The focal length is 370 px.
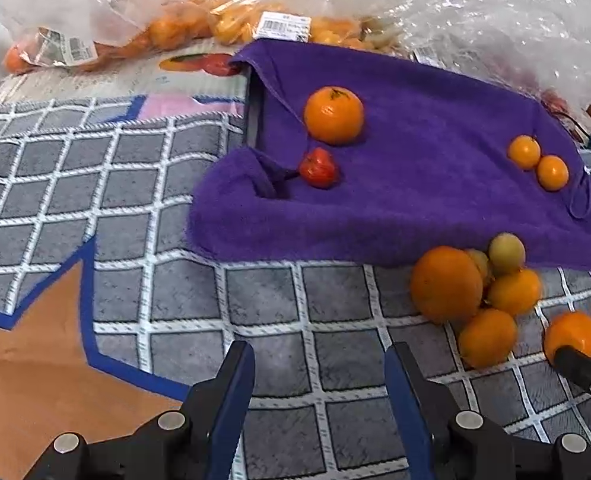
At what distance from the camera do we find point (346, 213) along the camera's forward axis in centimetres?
18.4

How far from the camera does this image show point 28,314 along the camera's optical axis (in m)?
0.154

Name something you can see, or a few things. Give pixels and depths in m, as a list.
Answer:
- orange (572, 331): 0.169 m

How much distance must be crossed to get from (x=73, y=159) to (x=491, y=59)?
1.376 feet

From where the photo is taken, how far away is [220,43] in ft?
1.159

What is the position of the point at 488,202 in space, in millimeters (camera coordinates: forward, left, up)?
(258, -151, 31)

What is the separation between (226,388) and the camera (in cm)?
8.8

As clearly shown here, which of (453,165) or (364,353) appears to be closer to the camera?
(364,353)

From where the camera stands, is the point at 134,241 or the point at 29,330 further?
the point at 134,241

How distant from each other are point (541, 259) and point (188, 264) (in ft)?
0.775

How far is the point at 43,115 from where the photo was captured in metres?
0.243

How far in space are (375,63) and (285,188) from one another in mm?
178

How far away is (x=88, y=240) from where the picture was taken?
18.9cm

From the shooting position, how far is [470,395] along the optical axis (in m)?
0.168

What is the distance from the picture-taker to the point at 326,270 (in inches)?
7.95

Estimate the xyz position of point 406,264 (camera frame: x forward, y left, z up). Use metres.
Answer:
(0.209, -0.065, -0.014)

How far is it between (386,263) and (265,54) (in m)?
0.201

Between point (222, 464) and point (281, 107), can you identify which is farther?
point (281, 107)
